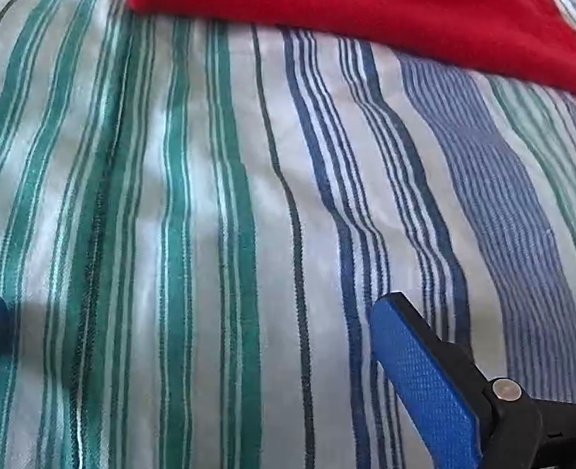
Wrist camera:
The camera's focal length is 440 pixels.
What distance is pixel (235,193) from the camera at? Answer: 13.8 cm
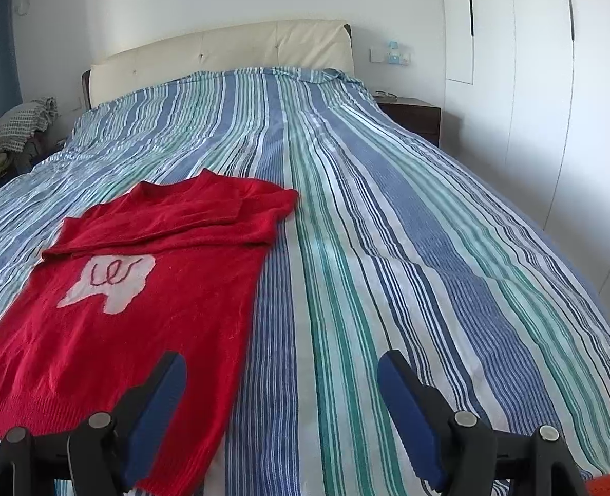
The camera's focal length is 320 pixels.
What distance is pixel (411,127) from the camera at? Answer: 154.1 cm
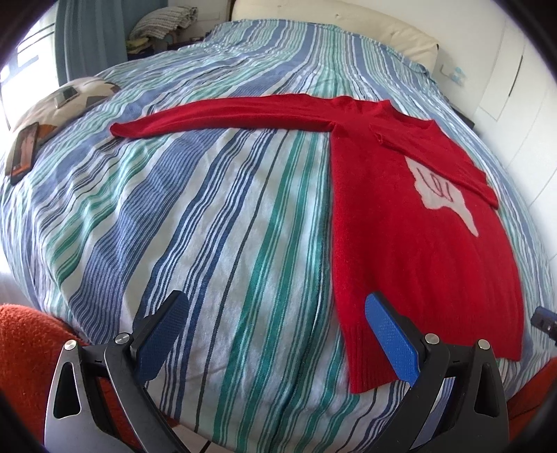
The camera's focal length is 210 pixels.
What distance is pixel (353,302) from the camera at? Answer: 13.5 cm
